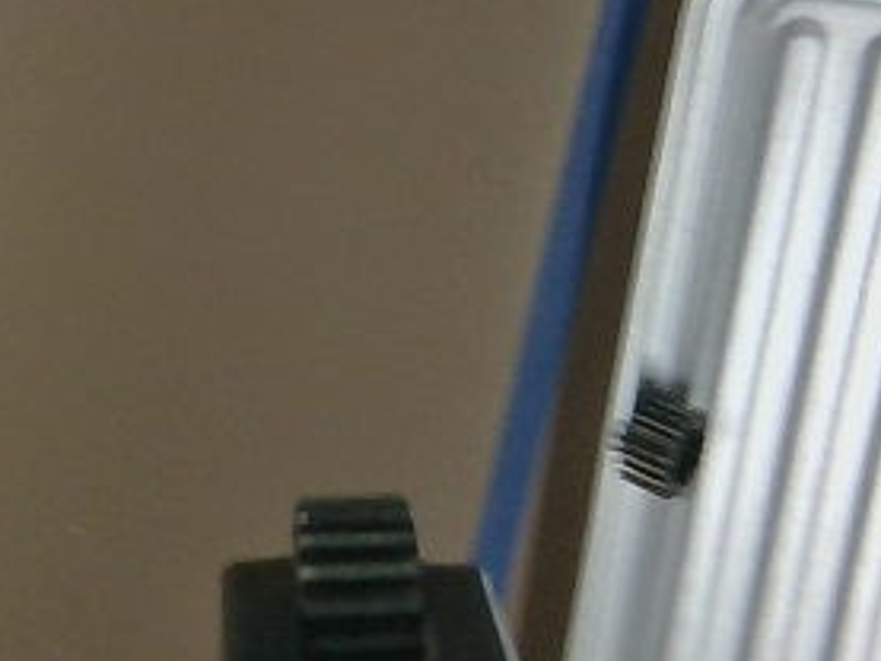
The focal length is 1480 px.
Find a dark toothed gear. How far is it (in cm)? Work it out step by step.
Pixel: (354, 541)
Edge pixels: (300, 606), (421, 606)
Apparent span = 421 − 300 = 121 px
Actual span ≈ 1.2 cm
Distance from the camera = focal length × actual span ÷ apparent span = 1480 × 1.2 ÷ 121 = 14.7 cm
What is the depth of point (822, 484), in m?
0.34
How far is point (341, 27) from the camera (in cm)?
32.7
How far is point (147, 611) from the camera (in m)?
0.36
